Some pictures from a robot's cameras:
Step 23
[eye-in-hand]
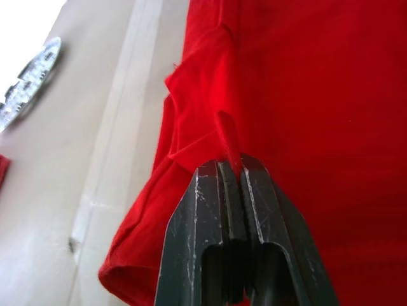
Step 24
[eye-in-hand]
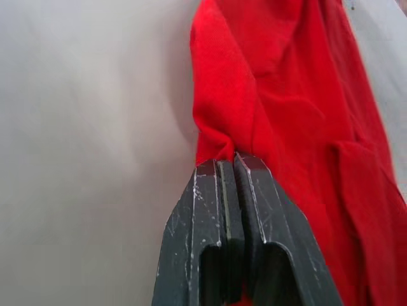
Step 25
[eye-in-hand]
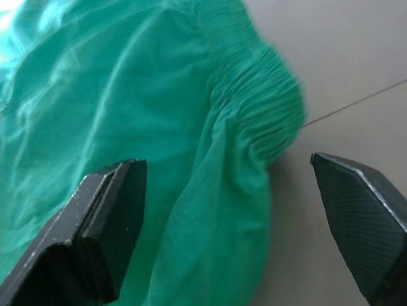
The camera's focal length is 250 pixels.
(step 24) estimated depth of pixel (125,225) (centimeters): 8.4
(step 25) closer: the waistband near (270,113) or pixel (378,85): waistband near (270,113)
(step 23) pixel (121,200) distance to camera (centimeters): 16.8
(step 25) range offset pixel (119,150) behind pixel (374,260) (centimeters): 3.8
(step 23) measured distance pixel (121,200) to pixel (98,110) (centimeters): 13.0
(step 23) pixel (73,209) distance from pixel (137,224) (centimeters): 12.5
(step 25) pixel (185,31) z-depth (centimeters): 12.1
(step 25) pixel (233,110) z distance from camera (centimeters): 10.5
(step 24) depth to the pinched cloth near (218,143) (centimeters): 9.3
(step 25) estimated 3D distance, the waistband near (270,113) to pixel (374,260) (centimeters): 6.0
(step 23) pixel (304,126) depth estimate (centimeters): 11.9
